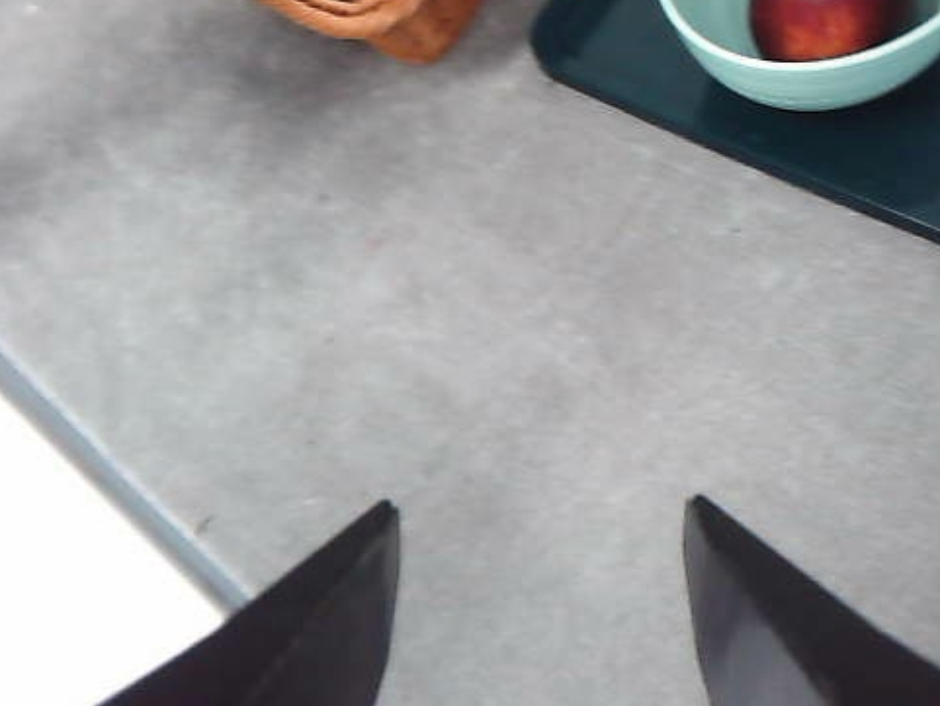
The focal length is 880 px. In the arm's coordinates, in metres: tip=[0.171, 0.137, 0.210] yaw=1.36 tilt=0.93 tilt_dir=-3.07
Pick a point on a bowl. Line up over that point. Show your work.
Bowl: at (718, 0)
Going straight down, the gripper lands at: (744, 690)
Gap right in the image ≈ 0.023 m (measured parallel to the ground, though from here the point appears left of the landing spot)
Gap up in the image ≈ 0.259 m
Image right, in the arm's axes = (cos(yaw), sin(yaw)) = (cos(1.36), sin(1.36)) = (0.209, 0.978)
Image up, in the arm's axes = (-sin(yaw), cos(yaw)) = (-0.978, 0.209)
Move = gap right · image right + gap up · image up = 0.023 · (0.209, 0.978) + 0.259 · (-0.978, 0.209) = (-0.248, 0.077) m
New position = tip + move = (0.171, 0.137) + (-0.248, 0.077) = (-0.077, 0.214) m
Length of the move = √((-0.248)² + 0.077²) = 0.260 m
Already lined up (within 0.02 m)? 0.260 ≥ 0.02, so no
